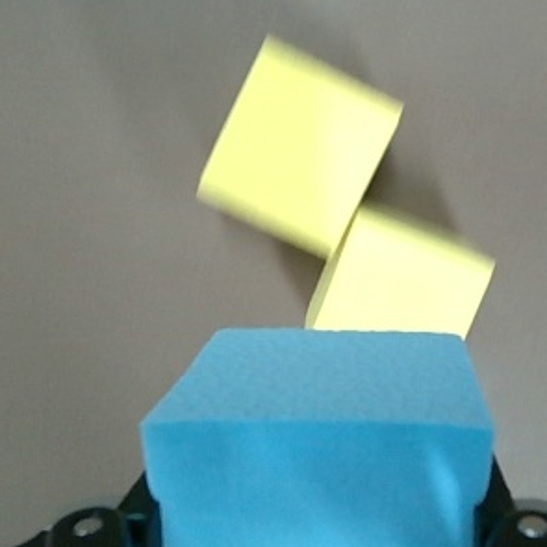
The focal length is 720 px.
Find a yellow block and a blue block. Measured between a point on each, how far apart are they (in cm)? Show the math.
Yellow block: at (308, 130), depth ≈ 28.1 cm
Blue block: at (321, 458), depth ≈ 11.6 cm
Gap in the image plane ≈ 7.6 cm
Depth gap = 28.1 - 11.6 = 16.5 cm
Straight-line distance = sqrt(gap in the image plane^2 + depth gap^2) = sqrt(7.6^2 + 16.5^2) = 18.2 cm
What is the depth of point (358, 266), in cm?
29.0
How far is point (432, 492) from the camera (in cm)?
11.7
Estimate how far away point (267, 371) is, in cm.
13.9
